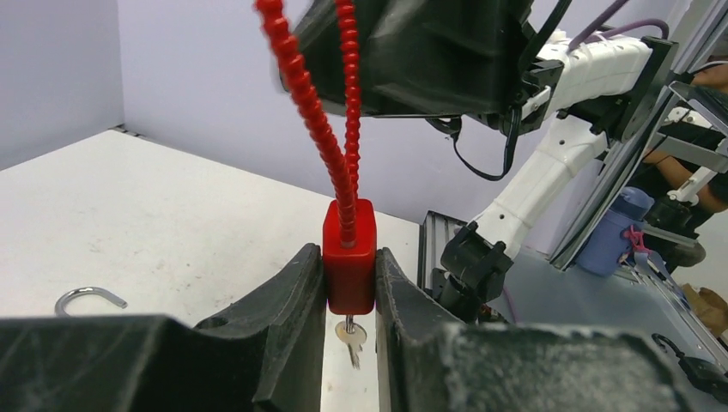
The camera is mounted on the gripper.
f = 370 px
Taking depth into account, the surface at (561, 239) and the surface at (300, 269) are 81.9 cm apart.
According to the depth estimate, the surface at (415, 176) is 80.6 cm from the camera.
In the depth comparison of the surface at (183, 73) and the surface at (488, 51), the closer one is the surface at (488, 51).
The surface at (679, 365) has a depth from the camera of 59.4 cm.
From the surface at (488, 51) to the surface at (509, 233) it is 35.6 cm.
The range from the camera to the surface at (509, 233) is 47.7 cm.
